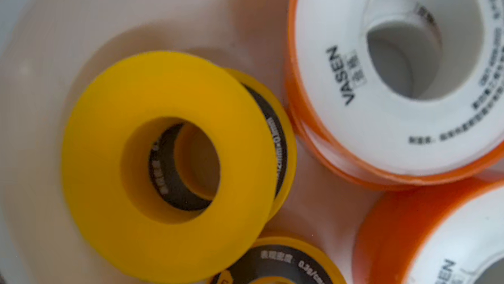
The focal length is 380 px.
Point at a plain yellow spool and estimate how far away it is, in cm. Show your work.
Position in the image: (167, 245)
Edges: (61, 167), (276, 167)
Size in pixels = 276 - 61 = 215 px
True size ~ 5.7 cm
Depth = focal length * true size / size in pixels = 380 * 5.7 / 215 = 10.1 cm
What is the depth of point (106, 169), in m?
0.102
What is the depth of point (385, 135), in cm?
9.9
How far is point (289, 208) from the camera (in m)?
0.148
